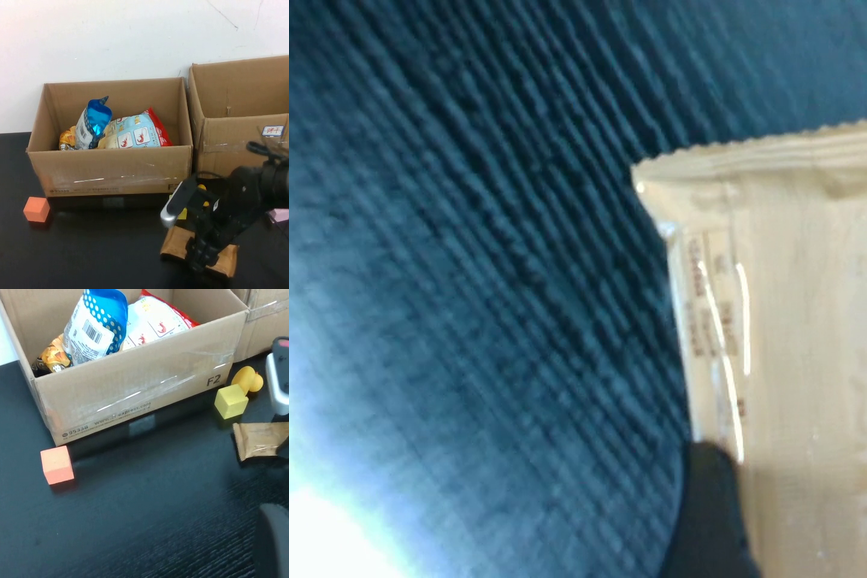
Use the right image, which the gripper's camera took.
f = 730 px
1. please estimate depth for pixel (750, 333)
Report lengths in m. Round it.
~0.13 metres
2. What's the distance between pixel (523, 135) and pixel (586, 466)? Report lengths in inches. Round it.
~3 inches
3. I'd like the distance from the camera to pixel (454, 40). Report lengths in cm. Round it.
~14 centimetres
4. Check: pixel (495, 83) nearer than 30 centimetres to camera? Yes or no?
yes
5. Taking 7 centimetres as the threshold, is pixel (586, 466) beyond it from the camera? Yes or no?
yes
